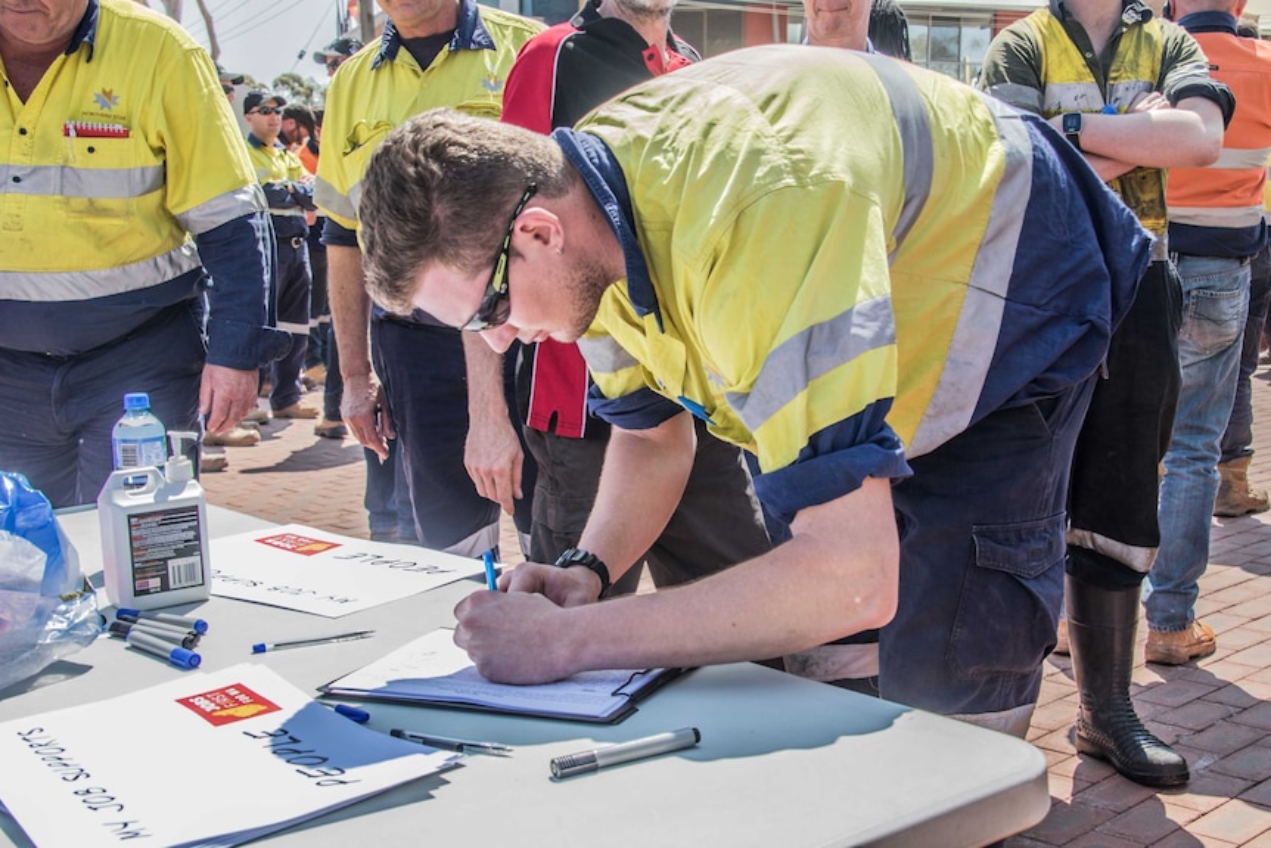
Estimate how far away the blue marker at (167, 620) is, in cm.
185.5
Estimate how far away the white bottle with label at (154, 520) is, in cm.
194.7
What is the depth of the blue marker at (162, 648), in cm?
174.5
